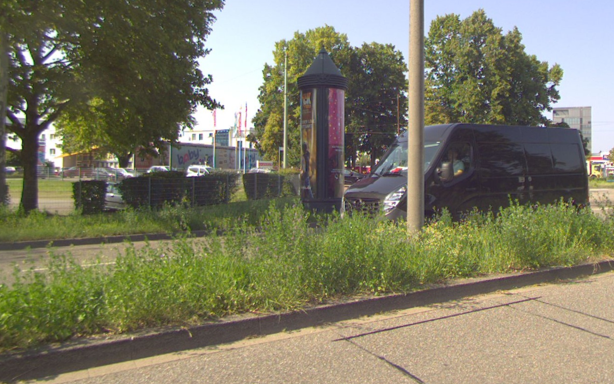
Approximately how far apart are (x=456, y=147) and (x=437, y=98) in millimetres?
58147

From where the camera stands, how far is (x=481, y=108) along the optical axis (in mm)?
64790

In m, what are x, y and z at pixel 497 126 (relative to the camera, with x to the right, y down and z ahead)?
(26.70, -8.75, 65.90)

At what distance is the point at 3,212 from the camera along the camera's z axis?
36.8 ft

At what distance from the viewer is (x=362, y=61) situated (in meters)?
73.8

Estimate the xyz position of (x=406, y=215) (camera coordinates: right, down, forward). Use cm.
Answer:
(129, 28, 618)

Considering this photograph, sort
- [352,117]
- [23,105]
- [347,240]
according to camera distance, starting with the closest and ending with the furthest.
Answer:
[347,240]
[23,105]
[352,117]

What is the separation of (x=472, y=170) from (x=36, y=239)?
894cm

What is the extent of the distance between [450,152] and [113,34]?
876cm

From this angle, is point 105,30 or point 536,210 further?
point 105,30

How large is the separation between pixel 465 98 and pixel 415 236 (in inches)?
2265

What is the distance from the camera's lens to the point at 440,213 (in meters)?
7.26

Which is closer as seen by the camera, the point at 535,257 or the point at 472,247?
the point at 535,257

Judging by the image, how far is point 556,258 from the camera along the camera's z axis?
6429mm

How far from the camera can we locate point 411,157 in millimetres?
6129

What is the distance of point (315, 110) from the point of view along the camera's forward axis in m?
15.4

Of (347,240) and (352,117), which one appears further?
(352,117)

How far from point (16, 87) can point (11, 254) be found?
43.3 ft

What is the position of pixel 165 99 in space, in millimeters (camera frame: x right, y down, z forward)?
(-5190, -3322, 18361)

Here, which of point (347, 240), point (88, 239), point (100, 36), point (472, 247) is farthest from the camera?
point (100, 36)

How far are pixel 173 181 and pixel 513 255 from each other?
59.2 feet

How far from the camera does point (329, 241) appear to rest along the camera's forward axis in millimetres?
5914

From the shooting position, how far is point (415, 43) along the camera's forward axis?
6.04 meters
